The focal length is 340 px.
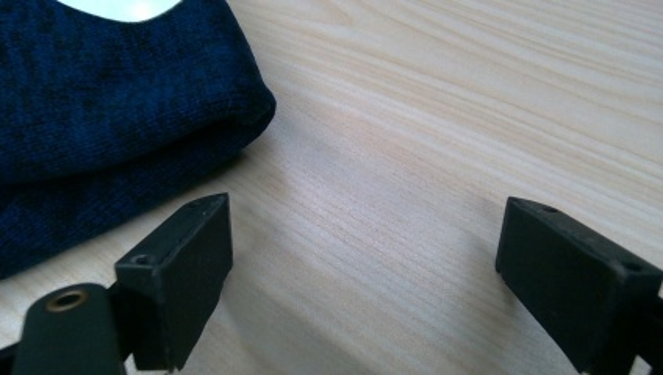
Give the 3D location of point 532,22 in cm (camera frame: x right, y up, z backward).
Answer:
(9.4, 7.7, -15.7)

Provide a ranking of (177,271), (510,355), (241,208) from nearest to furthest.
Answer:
(177,271), (510,355), (241,208)

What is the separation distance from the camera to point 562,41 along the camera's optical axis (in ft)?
0.496

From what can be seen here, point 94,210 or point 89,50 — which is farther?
point 89,50

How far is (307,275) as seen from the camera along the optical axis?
102 mm

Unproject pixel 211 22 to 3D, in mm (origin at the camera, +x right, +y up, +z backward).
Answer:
(-45, 63, -128)

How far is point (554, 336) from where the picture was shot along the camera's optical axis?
6.9cm

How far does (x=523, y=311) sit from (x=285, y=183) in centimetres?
8.2

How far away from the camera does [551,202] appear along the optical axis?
0.114m

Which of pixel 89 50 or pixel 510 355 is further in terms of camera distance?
pixel 89 50

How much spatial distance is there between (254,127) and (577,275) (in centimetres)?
9.7

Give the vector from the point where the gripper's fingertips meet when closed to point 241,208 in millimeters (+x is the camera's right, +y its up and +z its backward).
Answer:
(-38, 0, 0)

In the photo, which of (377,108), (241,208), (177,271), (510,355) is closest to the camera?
(177,271)

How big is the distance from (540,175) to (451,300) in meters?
0.057

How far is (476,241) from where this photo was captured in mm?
107

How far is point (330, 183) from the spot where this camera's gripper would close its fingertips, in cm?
1.3

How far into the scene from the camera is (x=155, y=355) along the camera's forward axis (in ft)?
0.199

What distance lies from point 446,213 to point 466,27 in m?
0.097

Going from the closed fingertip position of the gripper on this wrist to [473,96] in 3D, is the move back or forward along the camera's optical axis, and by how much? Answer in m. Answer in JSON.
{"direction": "forward", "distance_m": 0.024}

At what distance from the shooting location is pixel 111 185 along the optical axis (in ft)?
0.316

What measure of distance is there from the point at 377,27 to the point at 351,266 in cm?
11.2

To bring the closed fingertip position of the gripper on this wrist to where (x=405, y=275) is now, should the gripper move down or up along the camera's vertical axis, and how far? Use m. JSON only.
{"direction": "down", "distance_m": 0.020}

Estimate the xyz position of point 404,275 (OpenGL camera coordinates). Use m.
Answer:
(0.022, -0.026, -0.102)

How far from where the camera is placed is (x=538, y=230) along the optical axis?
7.3 centimetres

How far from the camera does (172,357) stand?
61 millimetres

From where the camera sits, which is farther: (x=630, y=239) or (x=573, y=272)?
(x=630, y=239)
